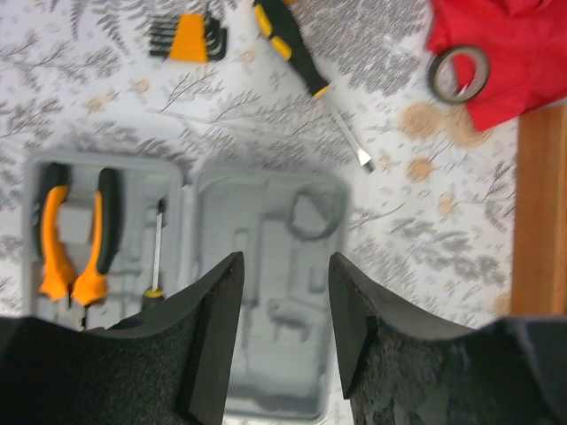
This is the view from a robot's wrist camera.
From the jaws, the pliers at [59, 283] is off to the left as seen in the photo.
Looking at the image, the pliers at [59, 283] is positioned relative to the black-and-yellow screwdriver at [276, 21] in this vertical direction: down.
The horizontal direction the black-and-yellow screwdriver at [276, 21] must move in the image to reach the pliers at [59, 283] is left.
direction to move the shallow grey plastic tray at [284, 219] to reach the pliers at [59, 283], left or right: left
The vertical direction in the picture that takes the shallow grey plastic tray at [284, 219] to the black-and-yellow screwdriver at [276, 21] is up.
